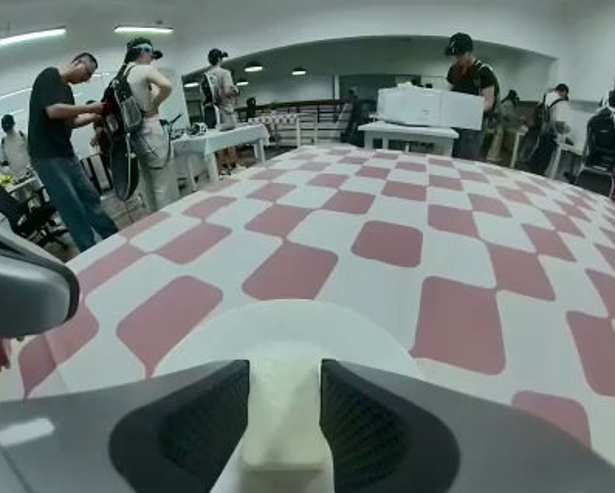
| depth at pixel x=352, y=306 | 17.3 cm |
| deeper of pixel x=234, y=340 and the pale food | pixel x=234, y=340 |
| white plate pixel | x=256, y=326 |
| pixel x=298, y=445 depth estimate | 9.1 cm |
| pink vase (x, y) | no pink vase visible |
